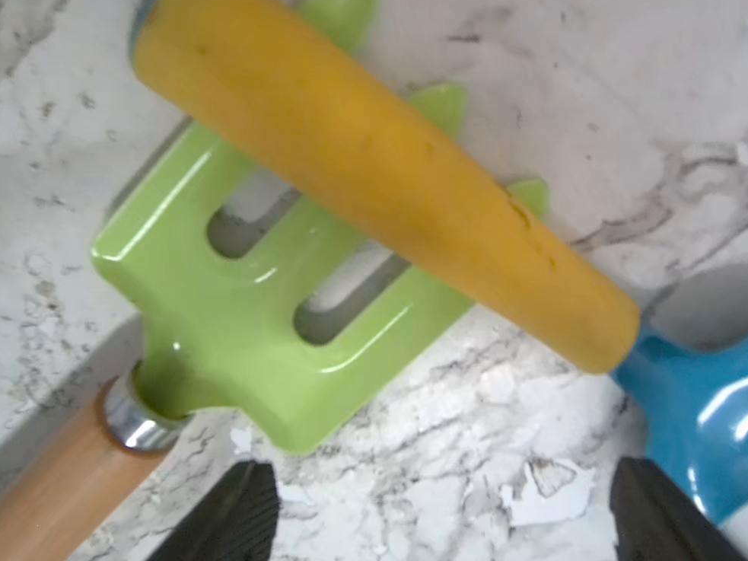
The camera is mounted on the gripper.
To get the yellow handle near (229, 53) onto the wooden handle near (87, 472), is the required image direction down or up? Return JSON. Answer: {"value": "down"}
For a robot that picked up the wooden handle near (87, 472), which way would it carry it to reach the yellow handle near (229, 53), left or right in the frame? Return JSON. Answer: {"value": "right"}
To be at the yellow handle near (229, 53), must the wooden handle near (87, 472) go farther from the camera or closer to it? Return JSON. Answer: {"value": "closer"}
